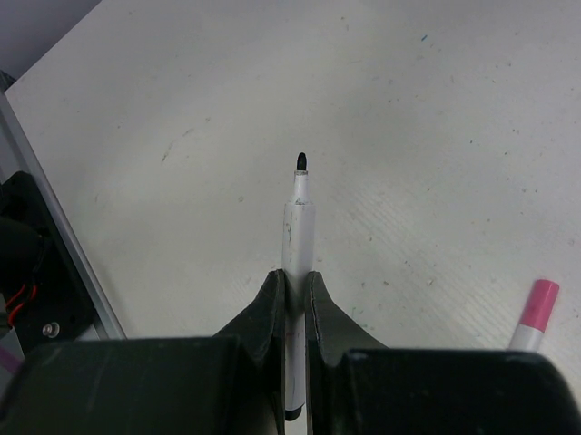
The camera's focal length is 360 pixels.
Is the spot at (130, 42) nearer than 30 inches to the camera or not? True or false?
true
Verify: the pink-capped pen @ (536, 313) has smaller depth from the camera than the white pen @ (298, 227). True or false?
false
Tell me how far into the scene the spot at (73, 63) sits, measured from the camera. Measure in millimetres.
420 millimetres or so.
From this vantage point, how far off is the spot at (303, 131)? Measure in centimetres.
It's roughly 30.0 centimetres from the lens.
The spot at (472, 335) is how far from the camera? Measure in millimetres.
About 223 millimetres.
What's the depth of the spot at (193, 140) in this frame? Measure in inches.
The camera is 13.1 inches from the spot at (193, 140).
